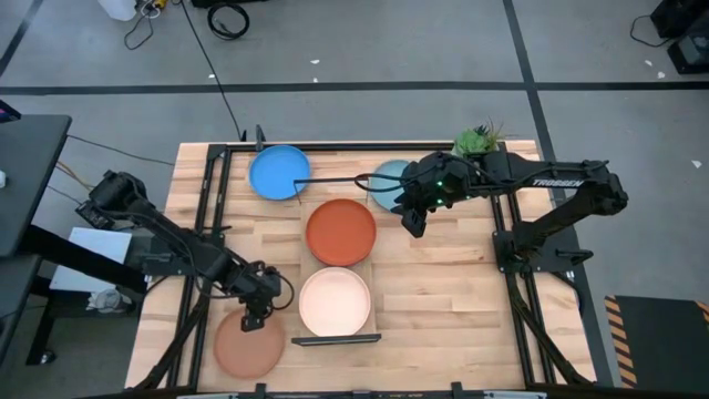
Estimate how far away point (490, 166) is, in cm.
62.6
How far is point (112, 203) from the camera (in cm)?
69.7
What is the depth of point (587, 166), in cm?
63.7
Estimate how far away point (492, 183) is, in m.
0.62
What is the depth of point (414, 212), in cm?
70.4
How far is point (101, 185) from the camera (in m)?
0.69
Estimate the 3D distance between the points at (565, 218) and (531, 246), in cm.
14.5
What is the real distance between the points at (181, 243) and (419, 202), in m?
0.49
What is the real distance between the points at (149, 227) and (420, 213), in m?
0.54
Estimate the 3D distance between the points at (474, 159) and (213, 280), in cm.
58.2
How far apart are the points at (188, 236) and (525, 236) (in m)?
0.79
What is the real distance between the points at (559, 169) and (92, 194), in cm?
88.3
